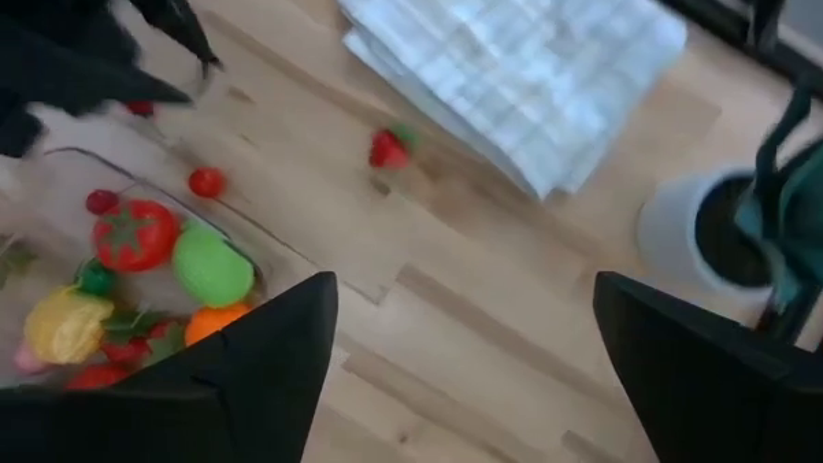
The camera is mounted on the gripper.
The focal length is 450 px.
- Give the along-axis distance from the fingertip plane to the folded white cloth at x=514, y=52.
- 29.4 centimetres
- Check the distance from my fingertips to the small strawberry at x=390, y=148.
- 28.3 centimetres
- how much up/down does the arm need to go, in the gripper's frame, to face the folded white cloth at x=514, y=52 straight on
- 5.2 centimetres up
- How far should the hand move laterally to line up with the folded white cloth at x=514, y=52?
- 5.4 centimetres to the right
